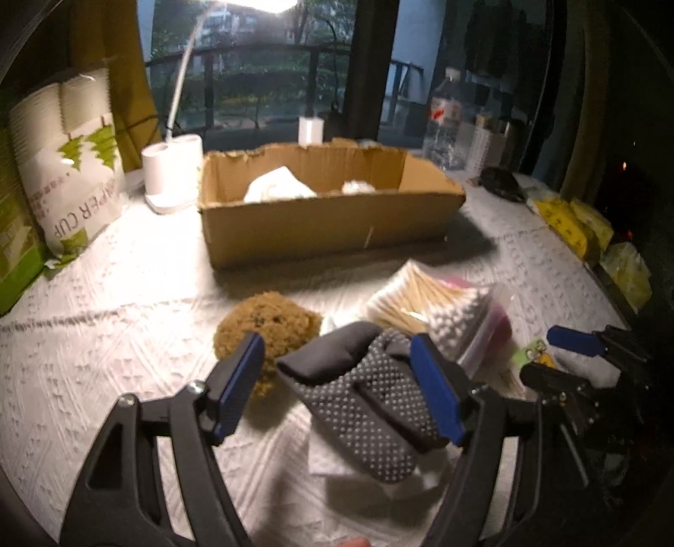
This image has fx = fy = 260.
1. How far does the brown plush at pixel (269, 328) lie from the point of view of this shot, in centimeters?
14.1 cm
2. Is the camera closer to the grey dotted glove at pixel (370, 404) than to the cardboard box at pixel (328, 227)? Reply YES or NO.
YES
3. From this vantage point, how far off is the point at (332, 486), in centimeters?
10.2 cm
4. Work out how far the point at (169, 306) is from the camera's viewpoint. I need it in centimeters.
17.1 cm
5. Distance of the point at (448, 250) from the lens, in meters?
0.270 m
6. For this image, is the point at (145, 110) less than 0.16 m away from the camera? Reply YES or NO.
NO
